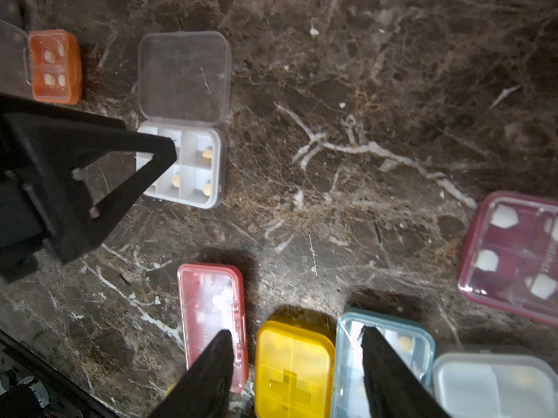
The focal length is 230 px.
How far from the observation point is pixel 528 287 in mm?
139

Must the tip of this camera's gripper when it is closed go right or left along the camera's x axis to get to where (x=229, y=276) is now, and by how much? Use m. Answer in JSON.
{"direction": "left", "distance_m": 0.051}

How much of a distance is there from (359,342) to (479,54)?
0.668 feet

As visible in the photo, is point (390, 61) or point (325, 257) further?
point (325, 257)

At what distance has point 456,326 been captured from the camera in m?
0.165

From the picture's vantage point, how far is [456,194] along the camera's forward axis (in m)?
0.155

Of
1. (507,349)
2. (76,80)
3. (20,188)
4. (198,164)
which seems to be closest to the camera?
(20,188)

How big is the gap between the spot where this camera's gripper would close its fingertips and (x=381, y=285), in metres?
0.114

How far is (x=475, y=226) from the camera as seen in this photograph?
0.141 meters

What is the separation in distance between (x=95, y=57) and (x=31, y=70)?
0.085 metres

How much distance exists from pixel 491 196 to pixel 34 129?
0.237 meters

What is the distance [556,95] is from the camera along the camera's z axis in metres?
0.127

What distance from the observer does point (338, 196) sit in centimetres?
18.6

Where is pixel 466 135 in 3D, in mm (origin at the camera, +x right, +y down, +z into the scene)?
(127, -47, 148)

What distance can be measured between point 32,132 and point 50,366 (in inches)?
18.18

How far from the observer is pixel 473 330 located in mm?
161

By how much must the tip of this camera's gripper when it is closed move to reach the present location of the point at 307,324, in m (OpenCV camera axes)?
(0.018, 0.046, 0.112)

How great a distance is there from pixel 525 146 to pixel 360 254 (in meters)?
0.126

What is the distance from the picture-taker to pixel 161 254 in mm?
270

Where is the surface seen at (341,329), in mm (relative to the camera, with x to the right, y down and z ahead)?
(50, 87, 178)

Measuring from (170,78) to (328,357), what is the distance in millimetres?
275

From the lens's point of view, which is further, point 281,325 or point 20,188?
point 281,325

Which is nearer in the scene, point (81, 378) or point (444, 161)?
point (444, 161)

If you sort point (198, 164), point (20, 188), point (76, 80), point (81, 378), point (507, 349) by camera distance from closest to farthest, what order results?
point (20, 188)
point (507, 349)
point (198, 164)
point (76, 80)
point (81, 378)

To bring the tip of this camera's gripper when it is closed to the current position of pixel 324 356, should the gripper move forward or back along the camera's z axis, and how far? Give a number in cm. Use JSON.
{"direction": "forward", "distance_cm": 9.2}

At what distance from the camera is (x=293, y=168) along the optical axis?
0.198m

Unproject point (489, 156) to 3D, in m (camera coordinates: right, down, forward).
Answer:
(0.141, -0.033, 0.144)
